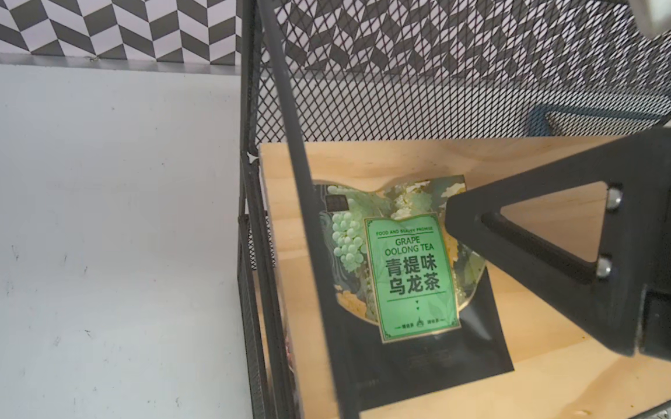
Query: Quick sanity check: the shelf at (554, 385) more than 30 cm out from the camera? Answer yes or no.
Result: no
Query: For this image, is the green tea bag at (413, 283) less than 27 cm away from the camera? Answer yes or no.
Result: yes
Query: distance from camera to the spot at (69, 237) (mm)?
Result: 310 mm
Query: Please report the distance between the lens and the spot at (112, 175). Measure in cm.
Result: 34.2 cm
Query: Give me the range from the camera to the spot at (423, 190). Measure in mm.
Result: 194 mm
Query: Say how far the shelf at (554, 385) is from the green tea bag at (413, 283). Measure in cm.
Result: 7.5 cm
